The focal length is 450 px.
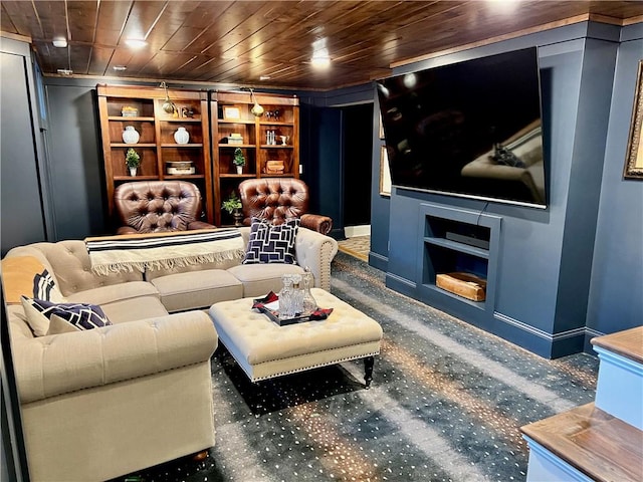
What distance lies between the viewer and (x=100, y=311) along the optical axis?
2229 millimetres

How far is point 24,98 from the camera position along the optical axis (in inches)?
128

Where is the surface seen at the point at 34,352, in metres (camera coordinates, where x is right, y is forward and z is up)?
(-1.09, 1.69, -0.42)

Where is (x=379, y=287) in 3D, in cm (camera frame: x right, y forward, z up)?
(63, 486, -51)

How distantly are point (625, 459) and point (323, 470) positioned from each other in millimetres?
1215

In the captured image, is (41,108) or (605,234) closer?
(605,234)

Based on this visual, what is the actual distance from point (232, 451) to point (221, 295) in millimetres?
1470

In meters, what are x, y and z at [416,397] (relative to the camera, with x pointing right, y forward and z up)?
(0.58, 2.71, -0.95)

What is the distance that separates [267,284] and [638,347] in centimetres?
257

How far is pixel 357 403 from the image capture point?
265 centimetres

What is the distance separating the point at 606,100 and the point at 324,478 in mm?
2921

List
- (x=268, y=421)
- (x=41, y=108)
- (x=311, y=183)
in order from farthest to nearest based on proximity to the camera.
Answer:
(x=311, y=183) → (x=41, y=108) → (x=268, y=421)

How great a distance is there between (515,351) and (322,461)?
1889 millimetres

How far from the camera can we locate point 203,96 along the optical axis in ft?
17.3

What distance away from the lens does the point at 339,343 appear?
2.63 meters

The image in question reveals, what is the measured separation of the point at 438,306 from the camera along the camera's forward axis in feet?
13.7

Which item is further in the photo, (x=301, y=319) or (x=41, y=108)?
(x=41, y=108)

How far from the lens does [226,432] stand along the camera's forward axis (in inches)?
93.5

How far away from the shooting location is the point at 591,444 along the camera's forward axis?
5.28ft

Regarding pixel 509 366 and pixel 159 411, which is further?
pixel 509 366

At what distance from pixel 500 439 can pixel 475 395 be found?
432mm

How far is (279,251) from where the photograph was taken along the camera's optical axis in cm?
406

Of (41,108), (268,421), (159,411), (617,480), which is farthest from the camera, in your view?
(41,108)
